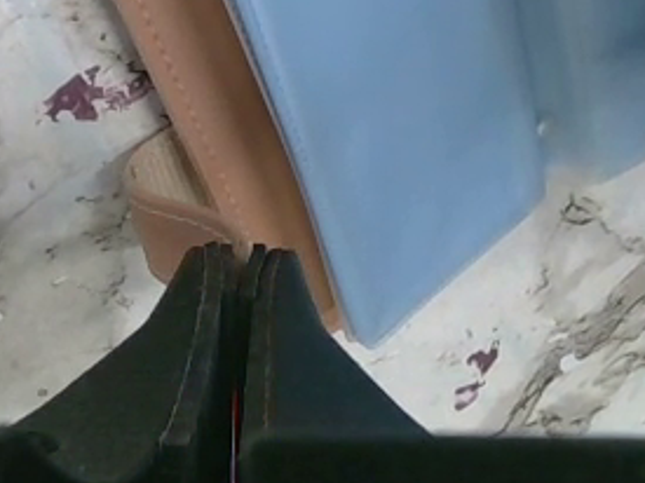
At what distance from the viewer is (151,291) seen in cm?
18.8

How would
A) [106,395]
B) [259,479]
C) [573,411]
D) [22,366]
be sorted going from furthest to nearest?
[573,411] > [22,366] > [106,395] > [259,479]

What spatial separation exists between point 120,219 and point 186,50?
3.8cm

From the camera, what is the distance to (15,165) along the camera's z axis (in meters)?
0.161

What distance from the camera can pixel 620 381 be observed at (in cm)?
28.7

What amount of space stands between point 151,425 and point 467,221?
0.129 metres

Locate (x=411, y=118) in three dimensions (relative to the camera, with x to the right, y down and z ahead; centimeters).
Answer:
(1.7, -2.4, 17.6)

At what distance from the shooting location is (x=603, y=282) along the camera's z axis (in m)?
0.260

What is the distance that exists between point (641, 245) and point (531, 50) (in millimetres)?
92

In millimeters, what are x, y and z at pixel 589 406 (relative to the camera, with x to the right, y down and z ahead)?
(80, 49, 285)

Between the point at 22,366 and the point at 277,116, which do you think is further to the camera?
the point at 22,366

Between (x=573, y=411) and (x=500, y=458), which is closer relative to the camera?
(x=500, y=458)

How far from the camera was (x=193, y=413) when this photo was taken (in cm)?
8.2

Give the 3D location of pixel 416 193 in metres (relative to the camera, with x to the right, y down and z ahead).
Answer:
(0.019, -0.010, 0.185)

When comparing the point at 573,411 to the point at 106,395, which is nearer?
the point at 106,395

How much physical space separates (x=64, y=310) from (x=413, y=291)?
71mm

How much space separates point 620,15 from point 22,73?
12.1 cm

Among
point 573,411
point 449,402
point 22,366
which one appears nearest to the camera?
point 22,366

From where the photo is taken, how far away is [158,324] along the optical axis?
106 mm

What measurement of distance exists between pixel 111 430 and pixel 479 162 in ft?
0.428

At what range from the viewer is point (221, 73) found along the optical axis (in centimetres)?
16.2

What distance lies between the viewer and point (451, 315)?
0.773 ft

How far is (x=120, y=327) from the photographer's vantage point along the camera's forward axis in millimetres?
188
